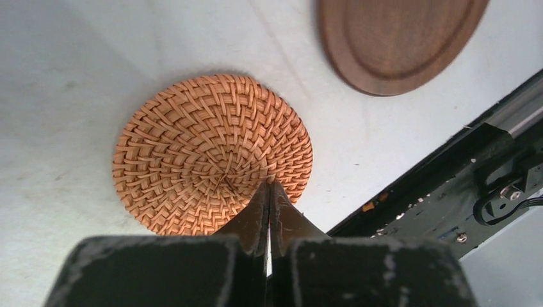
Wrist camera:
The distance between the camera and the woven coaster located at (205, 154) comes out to 12.9 cm.
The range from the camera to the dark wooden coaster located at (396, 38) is 12.8 cm.
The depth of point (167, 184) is 13.1 cm.
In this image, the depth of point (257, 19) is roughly 11.2 cm.
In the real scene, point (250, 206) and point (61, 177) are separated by 8.7 cm, point to point.
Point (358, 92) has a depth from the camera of 14.3 cm.
